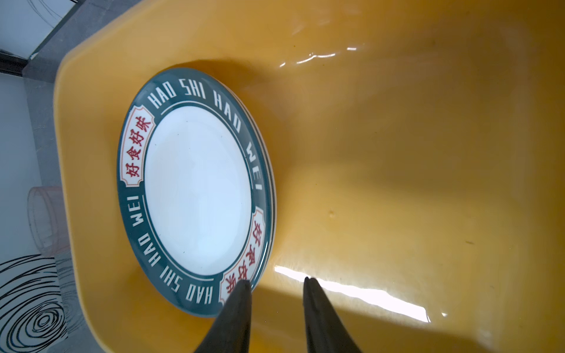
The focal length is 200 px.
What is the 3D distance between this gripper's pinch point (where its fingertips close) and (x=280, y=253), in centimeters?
7.2

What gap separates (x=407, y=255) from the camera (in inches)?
4.90

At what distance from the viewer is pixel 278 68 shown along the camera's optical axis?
0.14 m

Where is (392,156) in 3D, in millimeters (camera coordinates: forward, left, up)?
(123, -73, 11)

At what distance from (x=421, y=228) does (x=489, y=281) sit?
39 millimetres

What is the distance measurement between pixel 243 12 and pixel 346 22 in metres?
0.06

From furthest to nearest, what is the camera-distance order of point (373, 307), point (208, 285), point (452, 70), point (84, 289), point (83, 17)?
point (83, 17) → point (84, 289) → point (208, 285) → point (373, 307) → point (452, 70)

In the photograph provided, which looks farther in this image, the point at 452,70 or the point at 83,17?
the point at 83,17

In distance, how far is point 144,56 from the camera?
154 millimetres

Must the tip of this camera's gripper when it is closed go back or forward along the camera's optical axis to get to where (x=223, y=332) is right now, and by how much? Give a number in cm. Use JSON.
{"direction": "back", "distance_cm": 3.1}

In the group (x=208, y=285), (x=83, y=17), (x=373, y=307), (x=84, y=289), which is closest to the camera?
(x=373, y=307)

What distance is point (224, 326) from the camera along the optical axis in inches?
2.56

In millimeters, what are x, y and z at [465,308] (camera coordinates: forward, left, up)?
(113, -109, -71)

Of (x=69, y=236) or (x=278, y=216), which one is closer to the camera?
(x=278, y=216)

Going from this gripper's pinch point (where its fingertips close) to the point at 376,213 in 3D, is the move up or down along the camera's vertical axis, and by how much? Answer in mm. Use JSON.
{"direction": "up", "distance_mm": 27}

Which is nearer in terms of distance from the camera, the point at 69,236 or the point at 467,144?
the point at 467,144

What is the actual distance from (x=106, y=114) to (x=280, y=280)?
0.23 metres

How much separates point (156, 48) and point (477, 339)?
26.8cm

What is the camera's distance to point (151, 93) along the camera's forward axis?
18.1cm

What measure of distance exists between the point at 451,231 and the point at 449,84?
3.01 inches

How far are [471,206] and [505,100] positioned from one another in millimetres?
52

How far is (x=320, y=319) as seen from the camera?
0.220ft

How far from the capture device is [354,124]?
0.429 ft

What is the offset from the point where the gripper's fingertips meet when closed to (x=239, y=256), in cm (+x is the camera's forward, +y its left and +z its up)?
(6.6, 2.9, -1.1)

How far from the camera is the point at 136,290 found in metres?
0.22

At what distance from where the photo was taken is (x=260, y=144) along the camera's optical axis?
0.13 meters

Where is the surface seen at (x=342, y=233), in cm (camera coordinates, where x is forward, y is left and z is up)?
(14.1, -4.8, -3.9)
